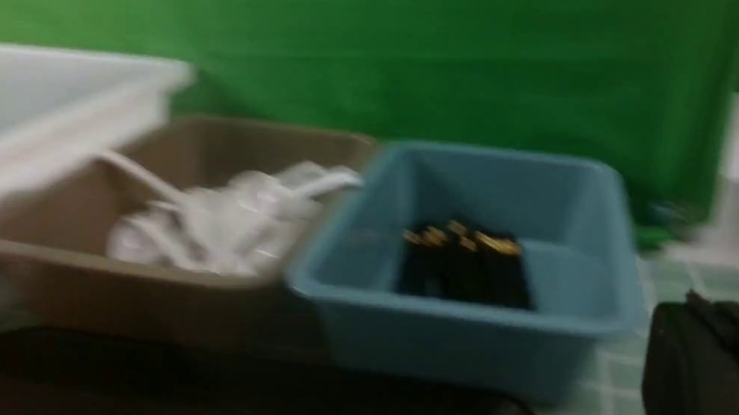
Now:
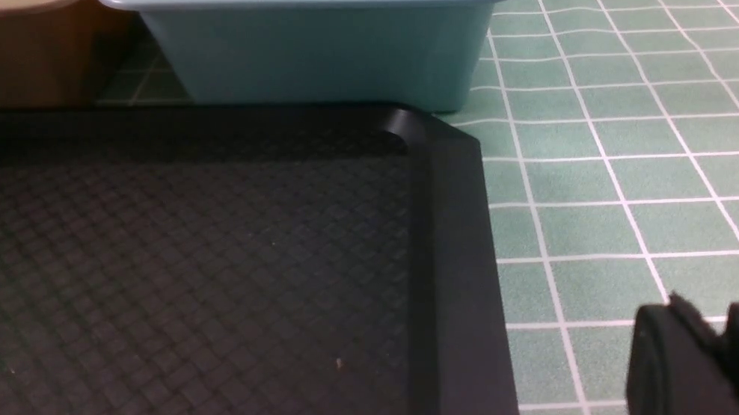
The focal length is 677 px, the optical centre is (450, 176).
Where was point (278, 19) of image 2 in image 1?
[424, 321]
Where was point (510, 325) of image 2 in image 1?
out of view
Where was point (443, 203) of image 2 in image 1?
out of view
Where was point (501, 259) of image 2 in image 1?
out of view
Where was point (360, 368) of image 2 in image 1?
out of view
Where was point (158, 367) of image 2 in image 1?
out of view
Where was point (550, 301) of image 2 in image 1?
out of view
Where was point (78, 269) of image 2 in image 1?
out of view
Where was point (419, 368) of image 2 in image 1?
out of view
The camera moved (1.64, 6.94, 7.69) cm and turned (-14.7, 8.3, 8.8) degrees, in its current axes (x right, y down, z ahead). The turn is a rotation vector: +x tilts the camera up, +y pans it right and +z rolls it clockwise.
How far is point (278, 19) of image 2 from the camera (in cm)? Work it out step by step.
Same point in image 1: (424, 321)
Lens distortion: small
Without the rotation = (424, 321) rotated by (14.7, -8.3, -8.8) degrees = (335, 156)
Disparity in y = 156 - 19 = 137 px
Pixels from centre = 156 - 176 = -20 px
Depth = (focal length * move down - pixels from centre * move ahead) / disparity = (677 * 6.94 - (-20) * 7.69) / 137 = (4698.38 - (-153.8)) / 137 = 4852.18 / 137 = 35.4 cm
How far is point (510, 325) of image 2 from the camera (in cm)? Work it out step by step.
Same point in image 1: out of view, so can't triangulate
Estimated depth ≈ 29.0 cm
